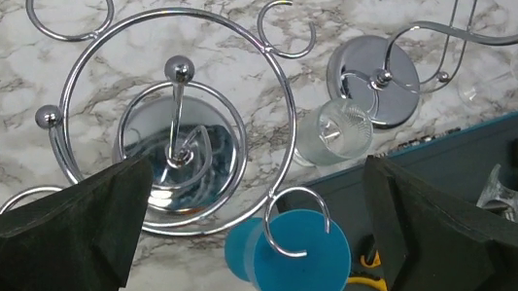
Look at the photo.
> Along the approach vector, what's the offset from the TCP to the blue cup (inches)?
0.8 inches
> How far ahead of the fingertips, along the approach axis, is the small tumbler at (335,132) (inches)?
7.8 inches
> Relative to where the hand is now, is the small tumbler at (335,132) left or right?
right
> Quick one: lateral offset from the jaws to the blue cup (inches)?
1.3 inches to the right
